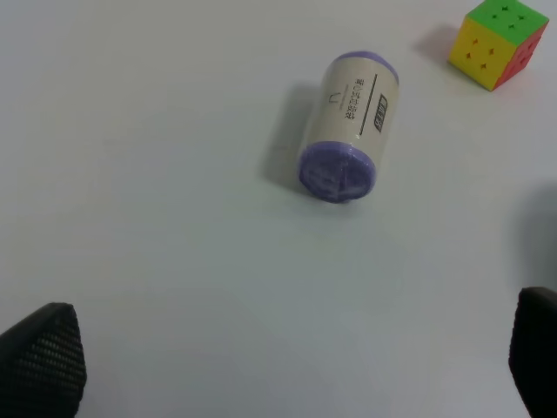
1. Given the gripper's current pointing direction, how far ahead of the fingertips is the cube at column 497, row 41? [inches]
15.3 inches.
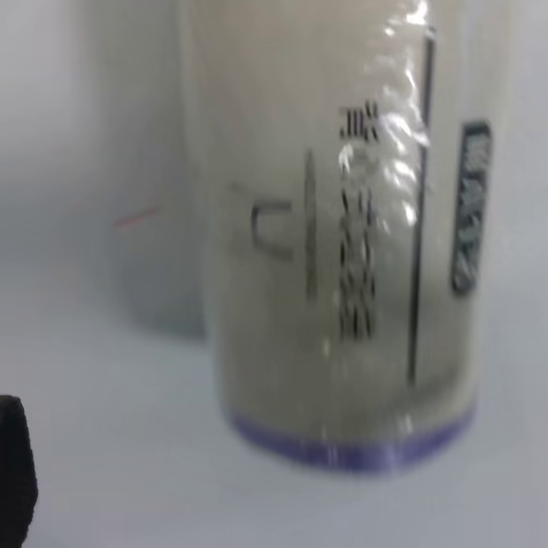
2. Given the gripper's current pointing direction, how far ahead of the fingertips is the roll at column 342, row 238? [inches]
1.0 inches.
